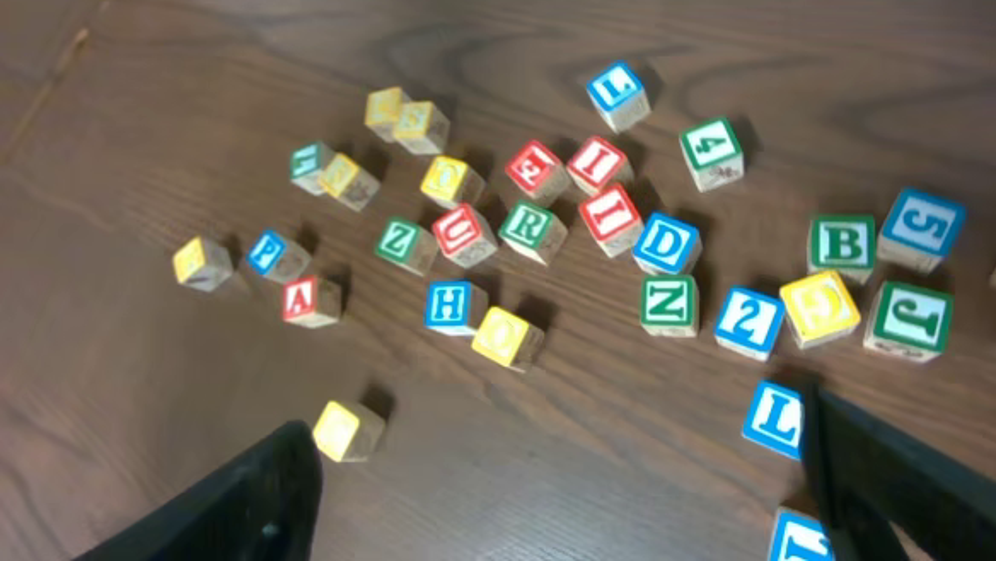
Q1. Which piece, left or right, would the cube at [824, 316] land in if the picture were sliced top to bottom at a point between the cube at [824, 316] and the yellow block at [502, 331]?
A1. right

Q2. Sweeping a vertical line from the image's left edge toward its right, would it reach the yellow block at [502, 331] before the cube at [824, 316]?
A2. yes

